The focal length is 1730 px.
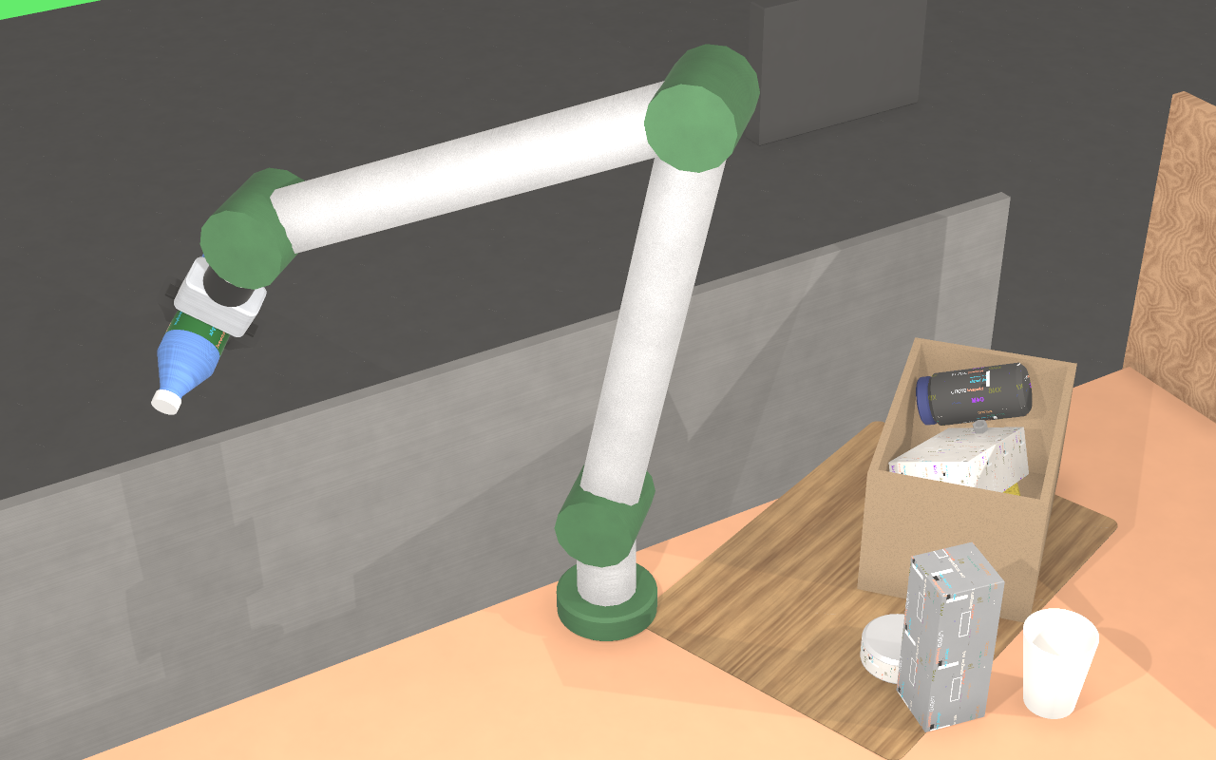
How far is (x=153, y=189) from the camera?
4.679 m

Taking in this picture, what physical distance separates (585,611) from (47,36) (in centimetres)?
426.1

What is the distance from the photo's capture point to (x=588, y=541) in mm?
1902

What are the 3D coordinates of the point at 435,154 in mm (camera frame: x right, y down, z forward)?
(-167, -219, 1677)

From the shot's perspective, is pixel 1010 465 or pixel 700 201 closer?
pixel 700 201

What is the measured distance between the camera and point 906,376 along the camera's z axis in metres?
2.109

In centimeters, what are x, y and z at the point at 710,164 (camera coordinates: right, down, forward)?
(9.5, -20.0, 160.7)

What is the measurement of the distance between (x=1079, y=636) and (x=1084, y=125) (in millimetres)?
3351

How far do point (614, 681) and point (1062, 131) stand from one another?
134.60 inches

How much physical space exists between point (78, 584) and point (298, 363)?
6.210 ft

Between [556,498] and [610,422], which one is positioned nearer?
[610,422]

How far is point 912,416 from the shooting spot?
221.8 centimetres

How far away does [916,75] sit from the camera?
16.481 feet

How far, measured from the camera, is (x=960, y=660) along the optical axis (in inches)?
70.91

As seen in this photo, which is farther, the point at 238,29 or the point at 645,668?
the point at 238,29

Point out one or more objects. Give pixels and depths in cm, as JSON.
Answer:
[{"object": "box", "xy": [949, 636], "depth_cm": 177.5}]

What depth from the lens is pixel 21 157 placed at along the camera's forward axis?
15.919 feet

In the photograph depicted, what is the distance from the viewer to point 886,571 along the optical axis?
2013 millimetres
